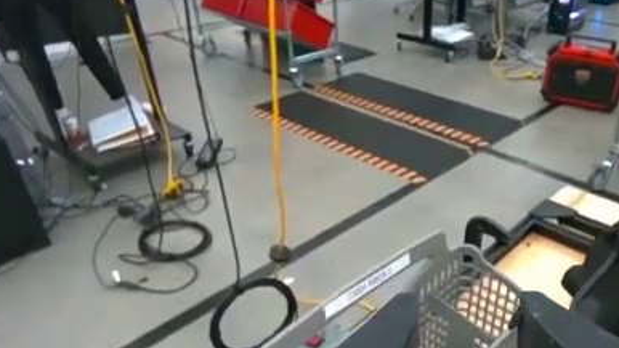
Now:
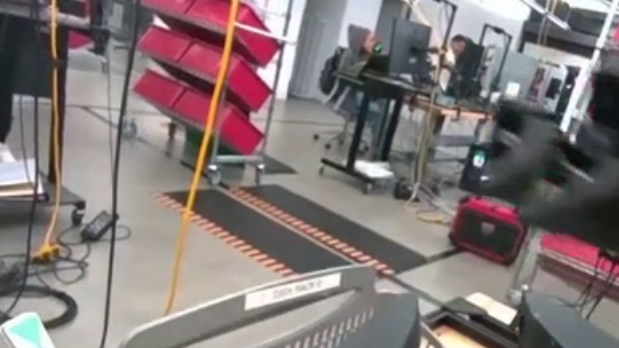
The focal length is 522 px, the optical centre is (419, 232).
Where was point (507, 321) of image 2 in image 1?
[600, 218]
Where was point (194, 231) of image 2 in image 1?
[291, 140]
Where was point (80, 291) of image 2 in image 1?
[209, 217]
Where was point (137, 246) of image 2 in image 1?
[245, 166]
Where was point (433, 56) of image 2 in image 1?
out of view
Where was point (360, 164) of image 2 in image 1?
[436, 31]
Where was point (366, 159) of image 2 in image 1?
[442, 24]
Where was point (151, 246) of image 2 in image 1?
[258, 163]
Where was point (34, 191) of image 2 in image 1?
[147, 133]
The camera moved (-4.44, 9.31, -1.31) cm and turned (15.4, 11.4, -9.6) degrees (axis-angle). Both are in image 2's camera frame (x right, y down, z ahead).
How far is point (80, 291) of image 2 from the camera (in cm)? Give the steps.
In image 1: (209, 217)
Lens distortion: small
Without the rotation = (209, 217) rotated by (-15.4, -11.4, 9.6) degrees = (64, 316)
Shift in y = 316 − 291 = 25 px
Pixels from centre = 316 − 232 = 84 px
Depth = (focal length × move down − pixels from centre × move ahead) / shift = (522 × 9.31 − 84 × (-1.31)) / 25 = (4859.82 − (-110.04)) / 25 = 4969.86 / 25 = 198.8 cm
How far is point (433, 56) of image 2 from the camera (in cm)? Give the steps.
In image 1: out of view, so can't triangulate
Depth by eye ≈ 421.9 cm
